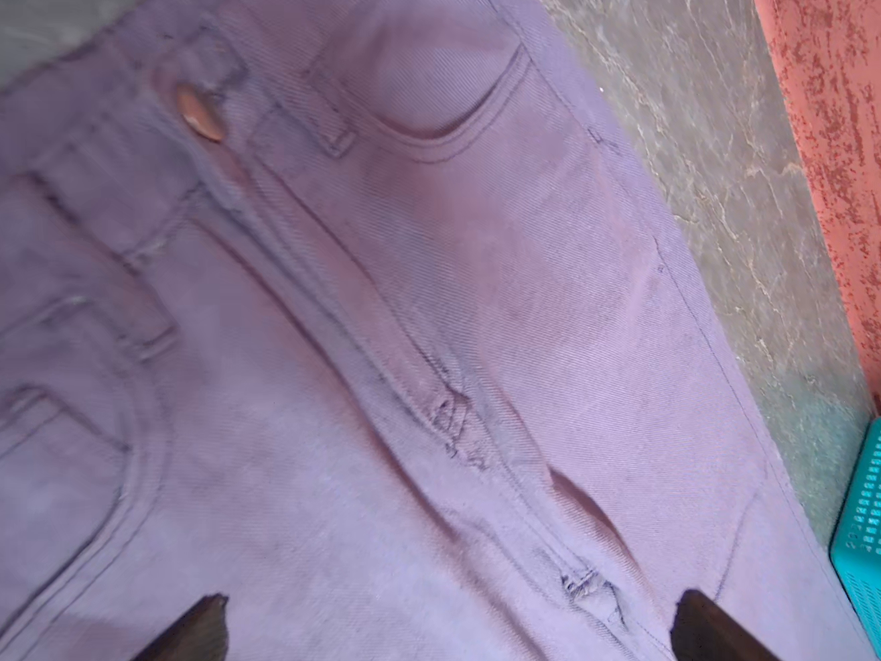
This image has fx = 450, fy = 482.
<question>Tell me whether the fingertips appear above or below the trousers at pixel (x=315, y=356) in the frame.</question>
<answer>below</answer>
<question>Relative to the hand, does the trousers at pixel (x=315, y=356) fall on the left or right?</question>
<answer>left</answer>
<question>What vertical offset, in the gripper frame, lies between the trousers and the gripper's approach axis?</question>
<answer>up 0.007m</answer>
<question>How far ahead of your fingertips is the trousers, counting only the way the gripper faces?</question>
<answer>around 0.101m</answer>
